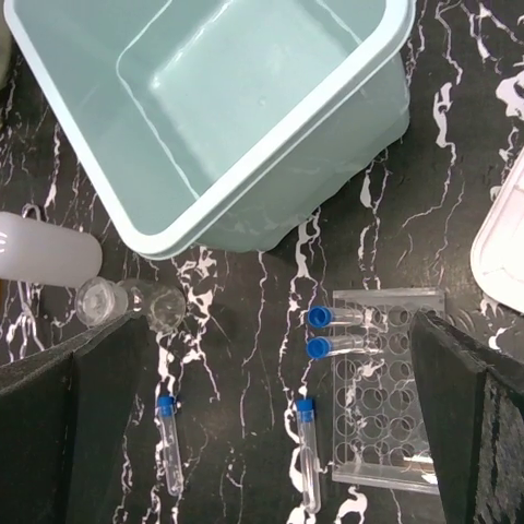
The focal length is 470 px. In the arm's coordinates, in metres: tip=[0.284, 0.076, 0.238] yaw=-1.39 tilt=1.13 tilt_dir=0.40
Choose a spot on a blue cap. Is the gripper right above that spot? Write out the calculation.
Blue cap: at (320, 316)
Going straight down, the gripper lands at: (414, 345)
Gap right in the picture ≈ -0.041 m
Gap up in the picture ≈ 0.017 m
Picture right, in the arm's axes = (cos(yaw), sin(yaw)) = (cos(-1.39), sin(-1.39)) = (0.180, -0.984)
Picture up, in the arm's axes = (-sin(yaw), cos(yaw)) = (0.984, 0.180)
Move = gap right · picture right + gap up · picture up = -0.041 · (0.180, -0.984) + 0.017 · (0.984, 0.180) = (0.009, 0.043) m
Target = tip + move = (0.284, 0.076) + (0.009, 0.043) = (0.293, 0.119) m
Length of the move = √(0.009² + 0.043²) = 0.044 m
Lined up (within 0.02 m)? 0.044 ≥ 0.02, so no
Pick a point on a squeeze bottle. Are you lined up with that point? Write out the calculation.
Squeeze bottle: at (24, 250)
Going straight down, the gripper lands at: (414, 345)
Gap right in the picture ≈ -0.314 m
Gap up in the picture ≈ 0.086 m
Picture right, in the arm's axes = (cos(yaw), sin(yaw)) = (cos(-1.39), sin(-1.39)) = (0.180, -0.984)
Picture up, in the arm's axes = (-sin(yaw), cos(yaw)) = (0.984, 0.180)
Move = gap right · picture right + gap up · picture up = -0.314 · (0.180, -0.984) + 0.086 · (0.984, 0.180) = (0.028, 0.324) m
Target = tip + move = (0.284, 0.076) + (0.028, 0.324) = (0.312, 0.400) m
Length of the move = √(0.028² + 0.324²) = 0.325 m
Lined up (within 0.02 m)? 0.325 ≥ 0.02, so no
